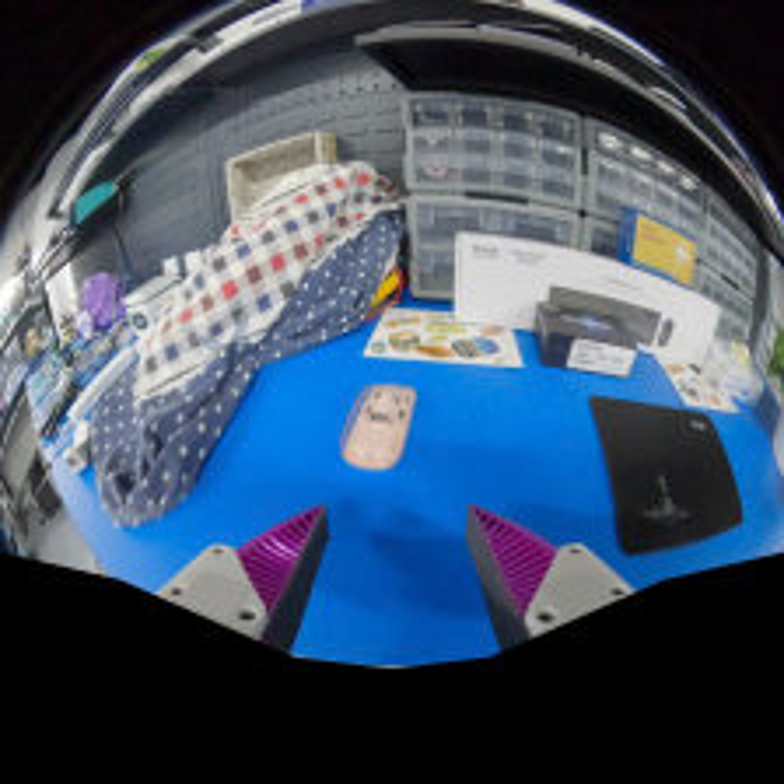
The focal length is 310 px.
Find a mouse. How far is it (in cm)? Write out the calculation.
Pixel: (376, 428)
Opposite edges: (347, 418), (408, 434)
Apparent span = sqrt((408 - 347)^2 + (434 - 418)^2) = 63 px
True span ≈ 6.2 cm
Distance = focal length * true span / apparent span = 310 * 6.2 / 63 = 30.5 cm
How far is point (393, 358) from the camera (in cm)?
40.1
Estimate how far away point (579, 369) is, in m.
0.358
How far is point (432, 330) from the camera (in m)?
0.451
